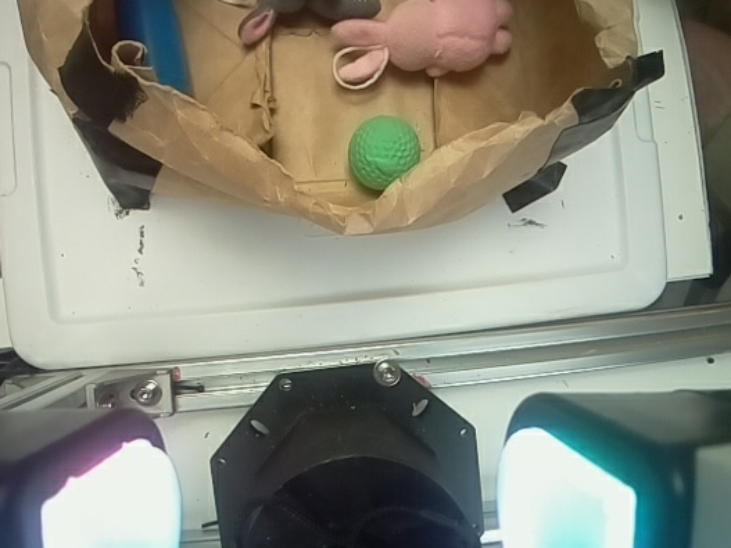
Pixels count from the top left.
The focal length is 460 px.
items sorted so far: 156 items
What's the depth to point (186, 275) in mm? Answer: Roughly 284 millimetres.
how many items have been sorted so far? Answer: 156 items so far
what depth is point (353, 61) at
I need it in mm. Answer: Maybe 277 millimetres.
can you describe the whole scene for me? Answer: an open brown paper bag or paper-lined container with black tape on it sits on a white plastic surface, holding a few soft toys, a ball and something blue. below it are metal rails and a black gripper part with a bright light on each side.
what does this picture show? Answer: it's a view from a gripper camera looking at some toys inside a crumpled brown paper container on a white surface.
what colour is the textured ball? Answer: the textured ball is green.
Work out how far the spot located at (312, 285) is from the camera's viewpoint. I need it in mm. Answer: It's roughly 288 millimetres from the lens.
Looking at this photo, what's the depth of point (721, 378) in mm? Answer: About 308 millimetres from the camera.
